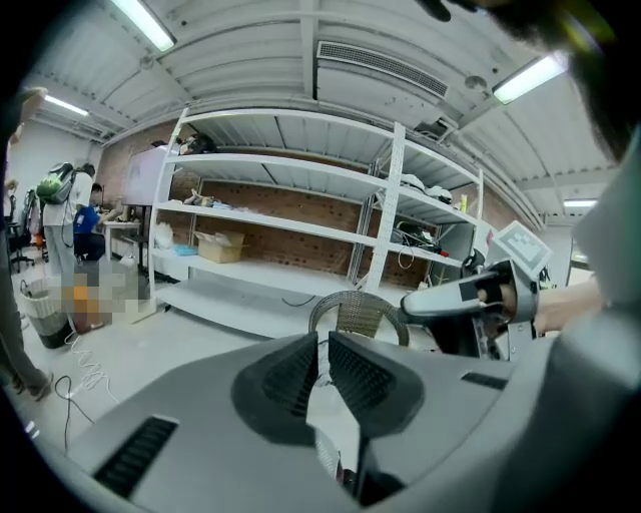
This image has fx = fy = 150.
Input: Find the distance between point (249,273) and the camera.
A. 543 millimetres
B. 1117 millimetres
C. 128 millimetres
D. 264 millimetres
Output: B. 1117 millimetres
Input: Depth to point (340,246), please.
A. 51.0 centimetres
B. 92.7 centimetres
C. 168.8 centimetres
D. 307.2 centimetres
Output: C. 168.8 centimetres
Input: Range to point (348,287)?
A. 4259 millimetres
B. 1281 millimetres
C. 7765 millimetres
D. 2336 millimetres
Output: B. 1281 millimetres
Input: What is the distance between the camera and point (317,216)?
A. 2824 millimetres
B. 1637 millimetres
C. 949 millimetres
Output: B. 1637 millimetres
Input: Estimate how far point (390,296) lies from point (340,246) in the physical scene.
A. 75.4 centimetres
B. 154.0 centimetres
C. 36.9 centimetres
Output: A. 75.4 centimetres
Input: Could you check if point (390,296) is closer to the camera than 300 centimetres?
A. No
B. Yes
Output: B. Yes
